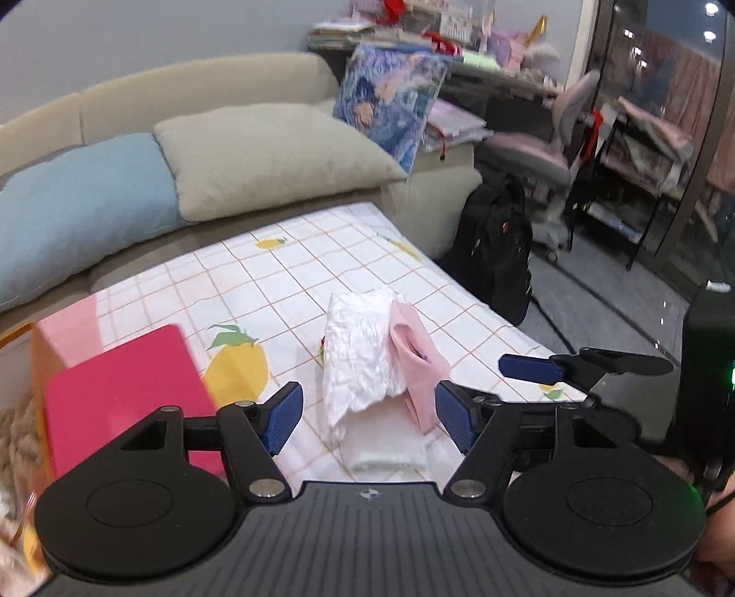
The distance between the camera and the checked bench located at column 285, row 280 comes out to 44.7 cm.
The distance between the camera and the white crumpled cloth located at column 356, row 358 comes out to 28.4 cm.
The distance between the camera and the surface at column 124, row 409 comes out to 16.2 cm.
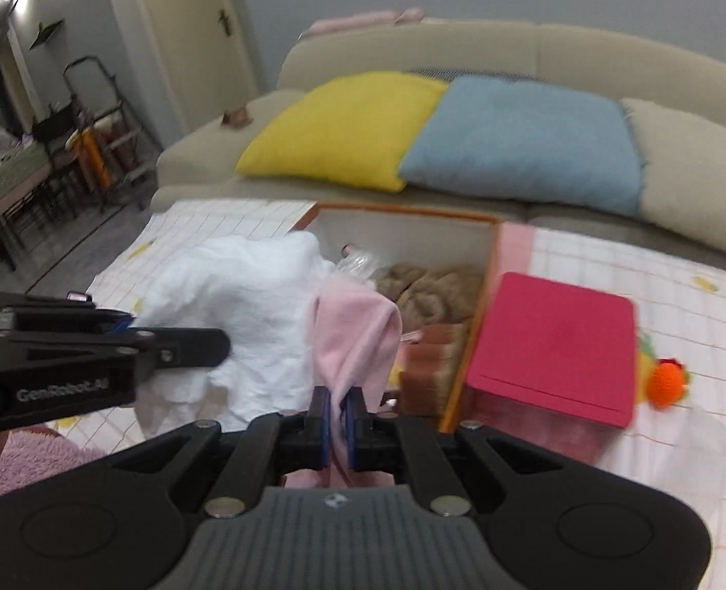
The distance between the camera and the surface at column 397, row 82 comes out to 83.2 cm.
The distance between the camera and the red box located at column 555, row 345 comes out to 24.2 cm.
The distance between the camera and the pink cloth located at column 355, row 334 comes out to 14.2 cm.
